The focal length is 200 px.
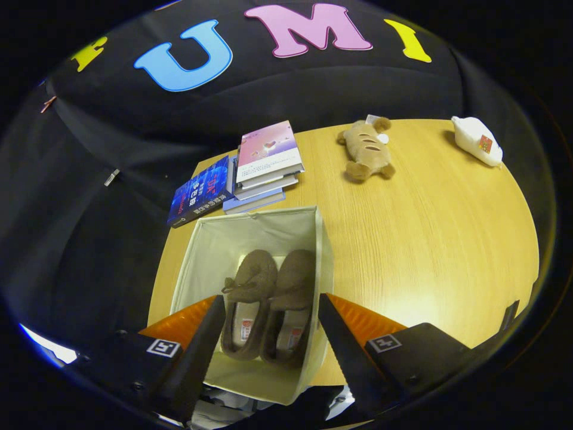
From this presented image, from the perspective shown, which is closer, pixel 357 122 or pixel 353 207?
pixel 353 207

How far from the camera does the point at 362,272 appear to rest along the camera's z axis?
0.325 m

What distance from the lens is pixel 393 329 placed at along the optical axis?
0.081 m

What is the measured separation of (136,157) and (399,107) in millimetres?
1178

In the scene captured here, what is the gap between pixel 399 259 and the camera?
1.024ft

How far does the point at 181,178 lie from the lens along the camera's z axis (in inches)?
34.51

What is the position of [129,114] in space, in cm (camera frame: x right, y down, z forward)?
(-63.9, -49.8, 50.8)

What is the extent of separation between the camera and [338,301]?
0.426ft

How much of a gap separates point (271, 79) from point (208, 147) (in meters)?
0.433

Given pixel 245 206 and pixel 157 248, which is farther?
pixel 157 248

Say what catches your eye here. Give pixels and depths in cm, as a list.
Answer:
- book (201, 192): 51.4 cm
- storage box (255, 233): 30.2 cm

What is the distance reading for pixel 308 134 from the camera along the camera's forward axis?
0.653 meters

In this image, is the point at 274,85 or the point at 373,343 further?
the point at 274,85

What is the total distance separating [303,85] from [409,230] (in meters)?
0.590

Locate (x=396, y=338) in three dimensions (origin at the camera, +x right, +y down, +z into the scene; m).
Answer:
(0.056, 0.068, 0.066)

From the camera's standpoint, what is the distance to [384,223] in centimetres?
36.7

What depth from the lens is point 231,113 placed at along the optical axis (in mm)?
614

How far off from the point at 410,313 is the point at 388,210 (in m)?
0.243
